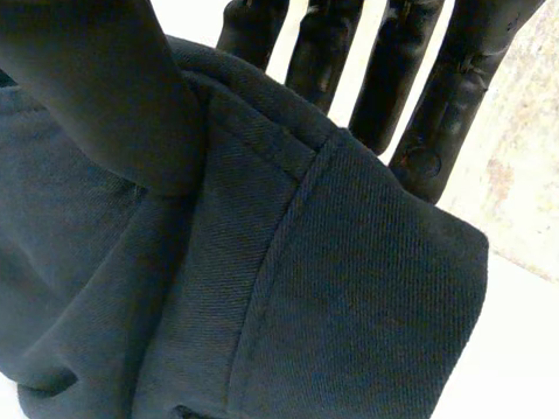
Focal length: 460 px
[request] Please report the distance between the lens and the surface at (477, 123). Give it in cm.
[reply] about 66.1 centimeters
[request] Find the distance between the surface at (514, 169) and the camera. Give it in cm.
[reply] about 63.7 centimeters
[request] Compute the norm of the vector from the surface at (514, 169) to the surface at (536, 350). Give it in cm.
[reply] about 29.5 centimeters
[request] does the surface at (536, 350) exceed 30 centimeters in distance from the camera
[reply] yes
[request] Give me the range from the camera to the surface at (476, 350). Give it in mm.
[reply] about 389 millimeters
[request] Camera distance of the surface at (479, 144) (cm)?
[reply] about 66.2 centimeters
